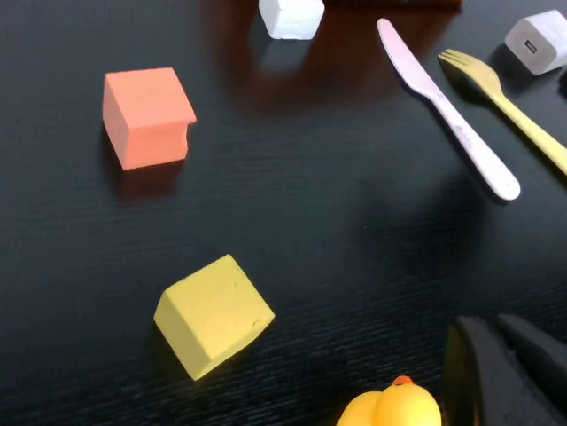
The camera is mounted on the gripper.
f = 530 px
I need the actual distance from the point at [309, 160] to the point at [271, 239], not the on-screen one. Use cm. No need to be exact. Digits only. 7
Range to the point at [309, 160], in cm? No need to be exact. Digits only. 35
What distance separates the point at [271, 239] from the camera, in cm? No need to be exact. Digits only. 30
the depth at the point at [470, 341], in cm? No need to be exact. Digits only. 10
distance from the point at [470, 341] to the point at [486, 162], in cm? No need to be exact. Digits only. 32
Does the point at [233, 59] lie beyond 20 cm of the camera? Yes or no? Yes
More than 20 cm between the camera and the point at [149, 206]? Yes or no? Yes
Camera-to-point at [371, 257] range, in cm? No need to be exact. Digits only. 32
